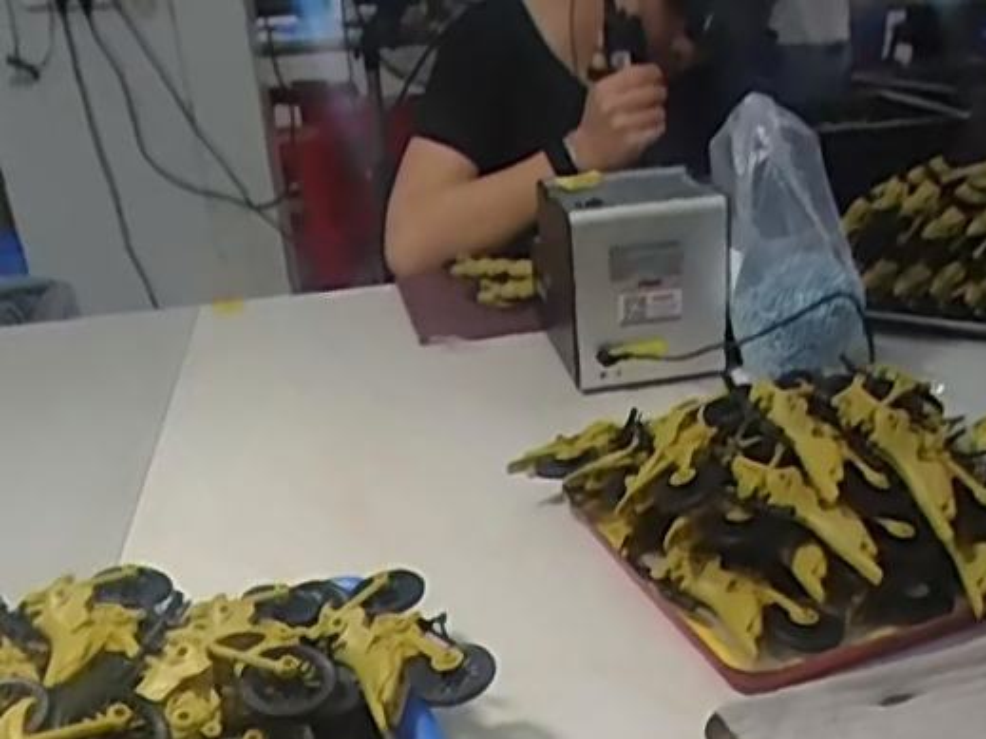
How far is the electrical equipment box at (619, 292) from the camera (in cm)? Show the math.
Edges: (631, 170), (631, 388)
Real size ≈ 17.6 cm
Size in pixels = 388 - 170 = 218 px
Focal length ≈ 1100 px
Distance from the camera = focal length * real size / size in pixels = 1100 * 17.6 / 218 = 88.8 cm
